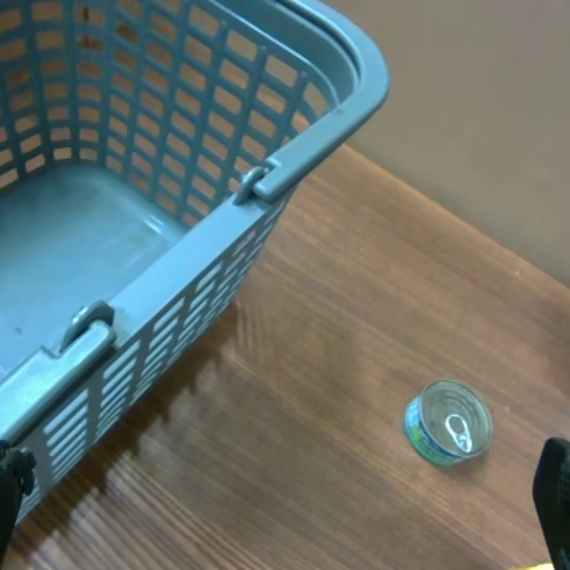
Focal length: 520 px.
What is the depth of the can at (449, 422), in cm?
49.6
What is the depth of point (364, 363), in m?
0.527
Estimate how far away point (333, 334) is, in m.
0.535
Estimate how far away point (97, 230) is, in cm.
49.3
